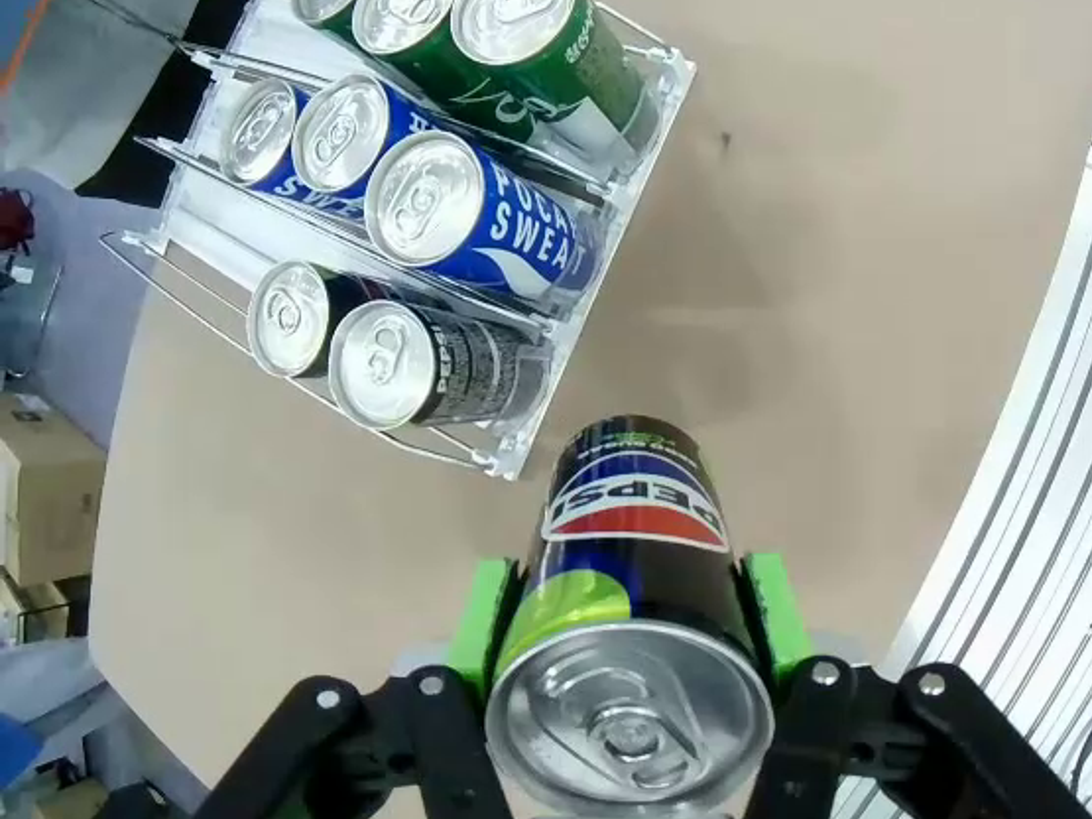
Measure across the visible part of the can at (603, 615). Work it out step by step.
Actual span ≈ 4.0 cm
Opposite edges: (514, 615), (742, 615)
Apparent span = 742 − 514 = 228 px
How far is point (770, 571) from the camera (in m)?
0.137
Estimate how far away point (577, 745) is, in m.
0.110
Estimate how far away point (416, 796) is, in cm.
41.0
